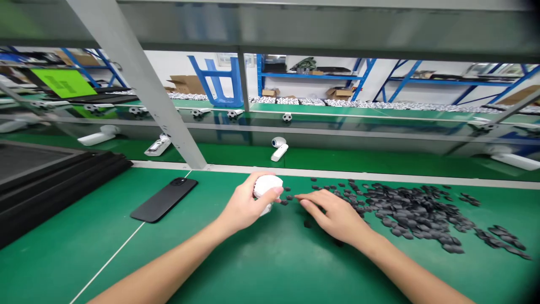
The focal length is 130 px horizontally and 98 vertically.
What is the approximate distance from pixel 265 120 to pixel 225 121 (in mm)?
758

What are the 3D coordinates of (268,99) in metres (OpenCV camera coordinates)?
(-0.095, -1.192, 2.210)

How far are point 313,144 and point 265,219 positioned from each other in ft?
1.548

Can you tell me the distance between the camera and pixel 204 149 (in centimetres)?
84.9

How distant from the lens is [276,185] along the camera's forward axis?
245mm

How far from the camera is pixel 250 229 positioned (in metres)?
0.312

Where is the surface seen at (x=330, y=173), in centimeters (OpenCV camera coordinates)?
(19.6, 9.2, 45.6)

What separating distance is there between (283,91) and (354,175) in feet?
9.484

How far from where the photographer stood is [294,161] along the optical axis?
20.39 inches

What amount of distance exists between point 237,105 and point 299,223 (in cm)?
116.9

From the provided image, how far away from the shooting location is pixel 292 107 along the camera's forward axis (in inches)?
85.30

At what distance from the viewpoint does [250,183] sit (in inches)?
9.66

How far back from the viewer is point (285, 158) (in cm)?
54.1

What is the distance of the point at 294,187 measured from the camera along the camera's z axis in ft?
1.321

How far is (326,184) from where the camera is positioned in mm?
416

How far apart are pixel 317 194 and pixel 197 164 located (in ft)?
1.254

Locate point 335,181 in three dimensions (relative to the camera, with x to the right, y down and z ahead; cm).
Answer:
(20.1, 12.4, 42.8)

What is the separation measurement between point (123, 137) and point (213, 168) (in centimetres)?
67.1
